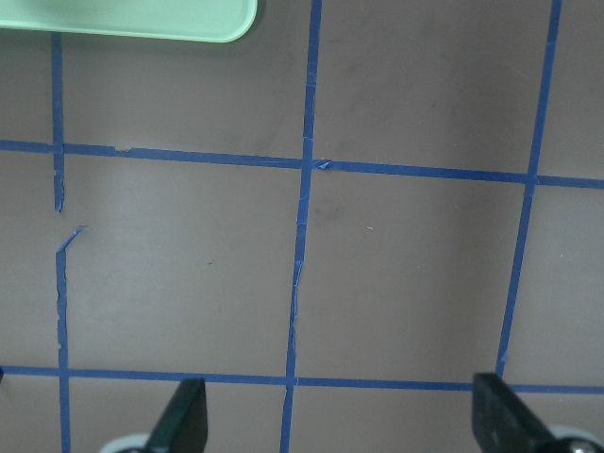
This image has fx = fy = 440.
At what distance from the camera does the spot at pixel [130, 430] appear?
19.0 inches.
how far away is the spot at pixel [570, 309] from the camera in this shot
19.1 inches.
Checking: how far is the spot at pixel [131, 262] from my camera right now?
17.7 inches.
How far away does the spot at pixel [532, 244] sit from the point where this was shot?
18.5 inches.
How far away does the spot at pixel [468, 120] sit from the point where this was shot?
17.4 inches.
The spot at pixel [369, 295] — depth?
18.5 inches.
